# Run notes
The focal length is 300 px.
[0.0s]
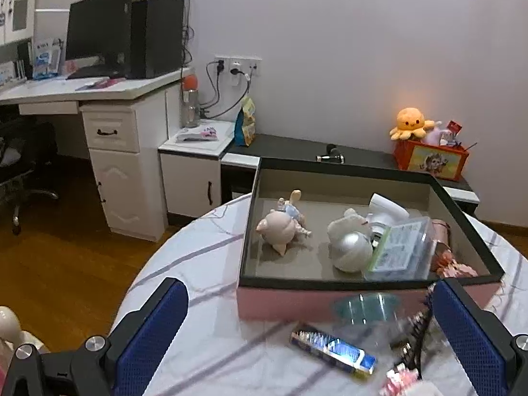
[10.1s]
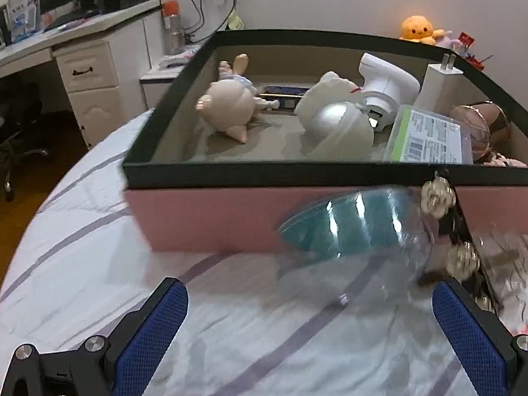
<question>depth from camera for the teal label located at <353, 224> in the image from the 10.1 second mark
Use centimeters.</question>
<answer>12.1 cm.</answer>
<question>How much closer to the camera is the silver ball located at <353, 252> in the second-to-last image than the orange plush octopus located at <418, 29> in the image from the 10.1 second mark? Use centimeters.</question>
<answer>70.0 cm.</answer>
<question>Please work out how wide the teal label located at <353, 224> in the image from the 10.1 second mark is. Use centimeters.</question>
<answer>2.6 cm.</answer>
